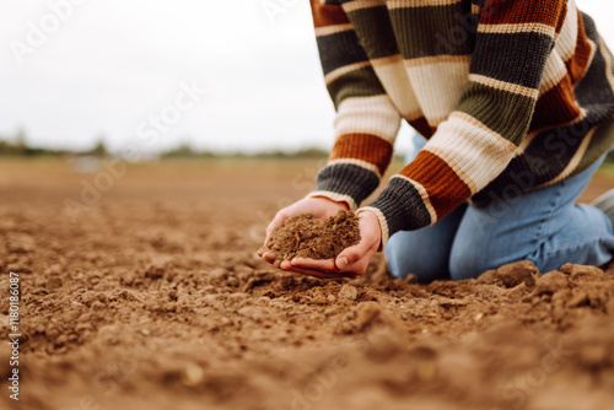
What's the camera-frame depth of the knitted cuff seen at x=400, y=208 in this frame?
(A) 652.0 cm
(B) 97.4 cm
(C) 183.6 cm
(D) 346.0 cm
(B)
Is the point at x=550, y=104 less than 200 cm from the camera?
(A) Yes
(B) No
(A)
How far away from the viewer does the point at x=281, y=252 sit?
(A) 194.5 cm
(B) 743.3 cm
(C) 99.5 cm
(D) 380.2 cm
(C)
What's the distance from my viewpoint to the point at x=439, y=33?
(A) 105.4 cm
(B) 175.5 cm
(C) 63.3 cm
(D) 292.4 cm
(A)
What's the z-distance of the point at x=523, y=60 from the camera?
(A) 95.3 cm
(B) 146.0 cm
(A)
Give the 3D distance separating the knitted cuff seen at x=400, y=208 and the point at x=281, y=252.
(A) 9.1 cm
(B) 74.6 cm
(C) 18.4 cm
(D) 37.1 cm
(C)
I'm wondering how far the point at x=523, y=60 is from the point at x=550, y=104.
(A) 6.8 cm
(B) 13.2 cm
(B)
